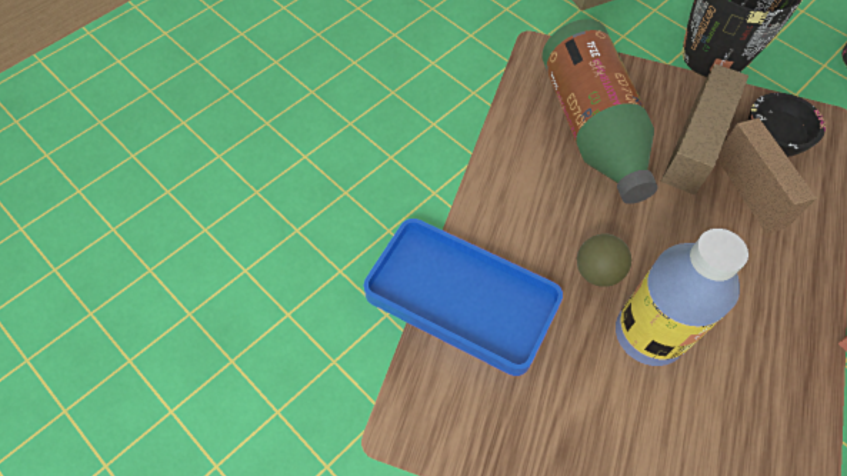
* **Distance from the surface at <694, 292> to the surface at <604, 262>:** 10 cm
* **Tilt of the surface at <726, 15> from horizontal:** 87°
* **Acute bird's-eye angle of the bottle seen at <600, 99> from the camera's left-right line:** 78°
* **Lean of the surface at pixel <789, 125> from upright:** 90°
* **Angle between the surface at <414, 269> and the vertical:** 90°
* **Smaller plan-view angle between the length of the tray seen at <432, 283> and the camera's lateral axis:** 28°
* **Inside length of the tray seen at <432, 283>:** 14 cm
